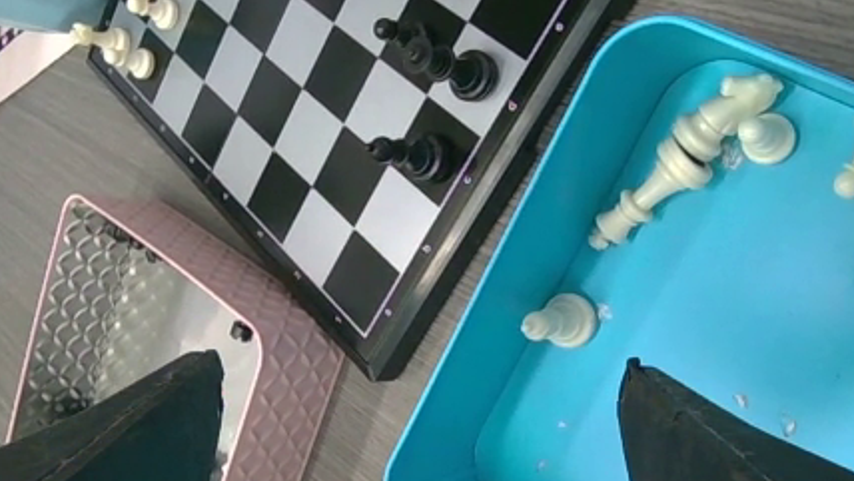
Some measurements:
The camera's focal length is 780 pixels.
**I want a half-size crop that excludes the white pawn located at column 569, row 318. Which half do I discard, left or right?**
right

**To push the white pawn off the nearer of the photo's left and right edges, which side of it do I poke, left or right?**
left

